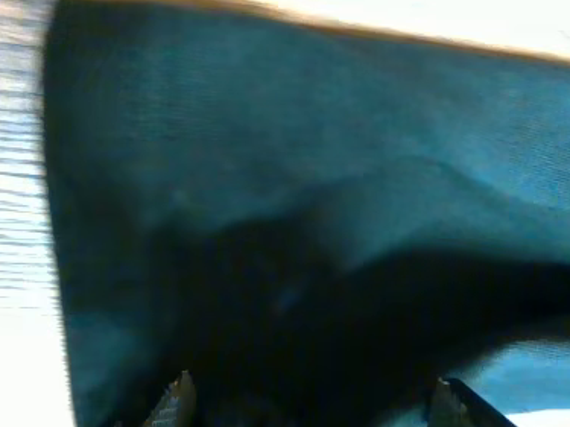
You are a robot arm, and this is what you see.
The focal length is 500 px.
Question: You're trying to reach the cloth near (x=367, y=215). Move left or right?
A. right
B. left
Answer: A. right

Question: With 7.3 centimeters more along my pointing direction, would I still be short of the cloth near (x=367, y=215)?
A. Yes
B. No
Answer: B. No

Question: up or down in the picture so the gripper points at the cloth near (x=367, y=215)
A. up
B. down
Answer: A. up

